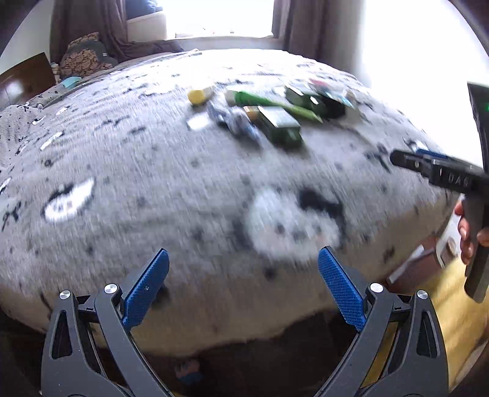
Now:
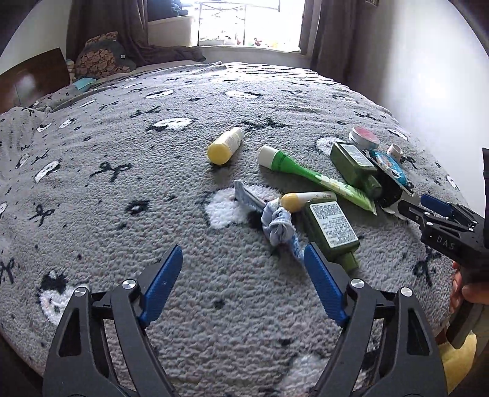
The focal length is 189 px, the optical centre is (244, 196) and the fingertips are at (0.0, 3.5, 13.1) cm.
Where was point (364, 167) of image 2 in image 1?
[308, 94]
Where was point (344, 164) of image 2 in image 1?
[294, 96]
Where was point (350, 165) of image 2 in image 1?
[297, 95]
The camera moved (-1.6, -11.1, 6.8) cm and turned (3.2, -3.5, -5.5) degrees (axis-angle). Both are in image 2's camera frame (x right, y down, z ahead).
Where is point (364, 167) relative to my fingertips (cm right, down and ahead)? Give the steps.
Match in image 1: (308, 94)
Lens distortion: too large to triangulate
Estimated depth ≈ 21.4 cm
Right of the camera ≈ 16.0 cm
Down from the camera ≈ -3.9 cm
From the fingertips = (right, down, depth) - fingertips = (16.0, -3.9, 21.4) - (0.0, 3.5, 13.1) = (16.0, -7.4, 8.3) cm
Would closing now pinch that exact spot? no
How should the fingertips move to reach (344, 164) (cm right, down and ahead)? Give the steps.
Match in image 1: (294, 96)
Lens distortion: too large to triangulate
Estimated depth ≈ 23.7 cm
Right of the camera ≈ 14.1 cm
Down from the camera ≈ -4.5 cm
From the fingertips = (right, down, depth) - fingertips = (14.1, -4.5, 23.7) - (0.0, 3.5, 13.1) = (14.1, -8.0, 10.6) cm
Would closing now pinch that exact spot? no
